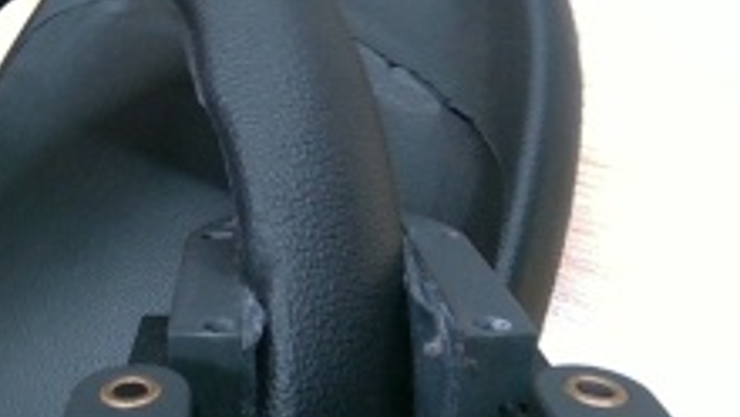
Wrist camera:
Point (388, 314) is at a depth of 8.1 centimetres.
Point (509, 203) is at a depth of 11.8 centimetres.
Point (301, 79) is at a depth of 8.3 centimetres.
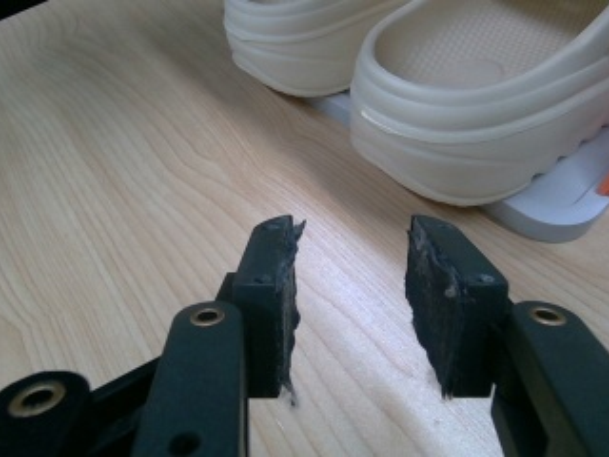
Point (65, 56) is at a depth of 33.5 centimetres.
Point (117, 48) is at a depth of 32.9 centimetres.
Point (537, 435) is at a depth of 6.3 centimetres.
